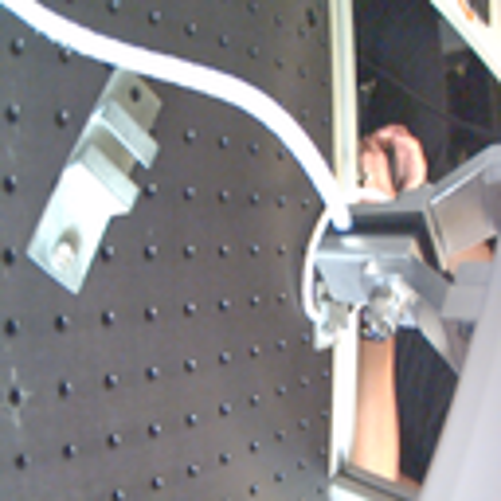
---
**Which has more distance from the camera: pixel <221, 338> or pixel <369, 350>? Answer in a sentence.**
I'd go with pixel <369, 350>.

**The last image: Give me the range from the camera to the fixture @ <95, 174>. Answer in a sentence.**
The fixture @ <95, 174> sits about 0.169 metres away.

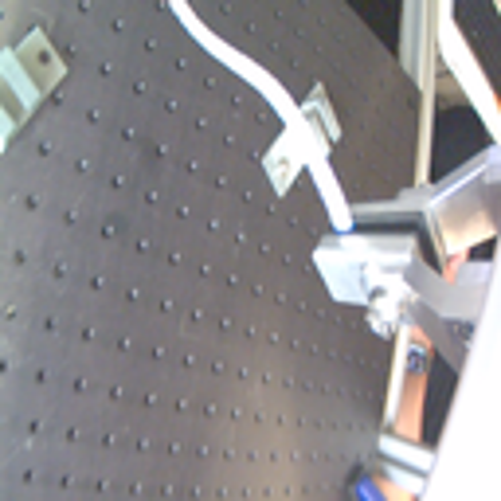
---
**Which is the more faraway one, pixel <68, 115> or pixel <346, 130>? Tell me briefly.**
Pixel <346, 130>.

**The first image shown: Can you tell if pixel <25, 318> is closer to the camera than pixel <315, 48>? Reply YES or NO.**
YES.

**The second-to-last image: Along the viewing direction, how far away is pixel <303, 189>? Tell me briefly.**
0.295 metres or so.

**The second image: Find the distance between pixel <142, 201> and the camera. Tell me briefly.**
Estimated at 0.263 metres.

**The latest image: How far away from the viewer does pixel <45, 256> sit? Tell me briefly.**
Maybe 0.226 metres.

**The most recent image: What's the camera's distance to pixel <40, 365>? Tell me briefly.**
0.225 metres, roughly.

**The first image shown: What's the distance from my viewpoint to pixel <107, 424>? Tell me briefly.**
Roughly 0.201 metres.

